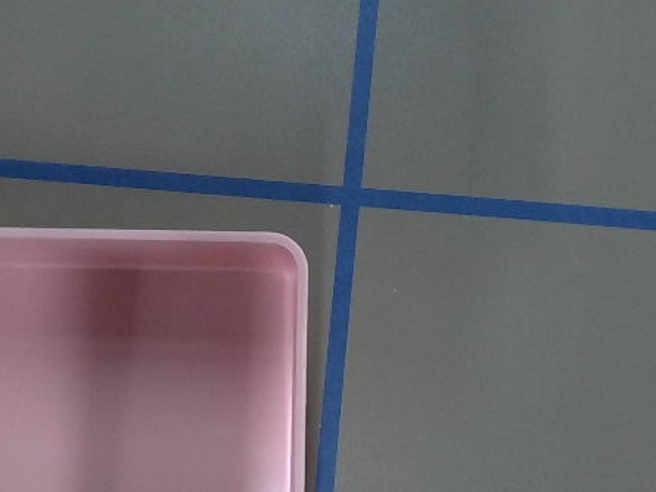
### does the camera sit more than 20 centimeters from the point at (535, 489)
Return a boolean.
true

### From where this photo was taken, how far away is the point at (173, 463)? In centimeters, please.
36.2 centimeters from the camera.

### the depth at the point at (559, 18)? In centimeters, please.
About 38.0 centimeters.

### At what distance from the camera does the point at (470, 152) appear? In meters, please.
I'd estimate 0.376 meters.

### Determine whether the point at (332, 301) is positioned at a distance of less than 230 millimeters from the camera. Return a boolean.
false

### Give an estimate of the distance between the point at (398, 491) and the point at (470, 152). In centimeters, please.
roughly 18.8 centimeters

